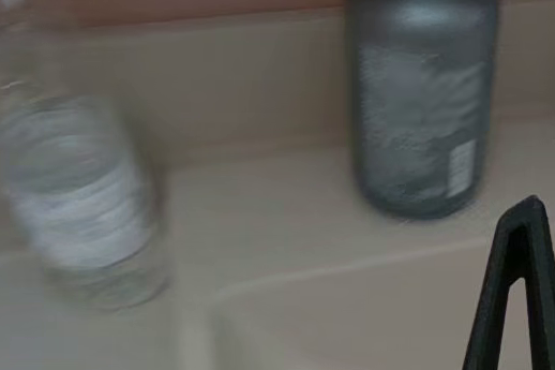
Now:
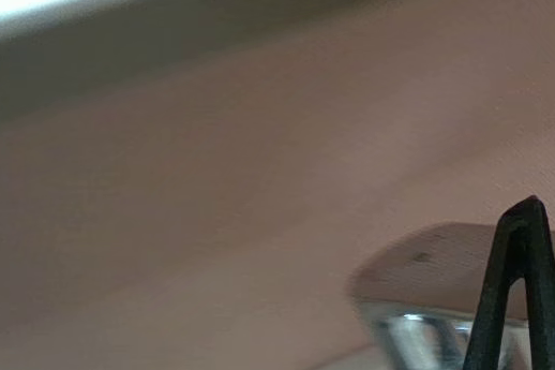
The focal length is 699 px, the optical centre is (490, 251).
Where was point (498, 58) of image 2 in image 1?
out of view
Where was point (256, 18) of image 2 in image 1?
out of view
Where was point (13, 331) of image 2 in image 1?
out of view
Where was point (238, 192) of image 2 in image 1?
out of view
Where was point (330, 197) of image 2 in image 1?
out of view
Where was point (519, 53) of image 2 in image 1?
out of view
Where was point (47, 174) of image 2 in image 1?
out of view
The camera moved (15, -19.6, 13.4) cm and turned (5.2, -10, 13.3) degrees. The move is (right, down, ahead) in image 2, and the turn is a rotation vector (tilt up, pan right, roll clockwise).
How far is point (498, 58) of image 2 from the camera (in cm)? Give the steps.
Same point in image 1: out of view, so can't triangulate
Depth ≈ 26.1 cm
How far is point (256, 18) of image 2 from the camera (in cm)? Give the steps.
Same point in image 1: out of view, so can't triangulate
Depth ≈ 21.2 cm
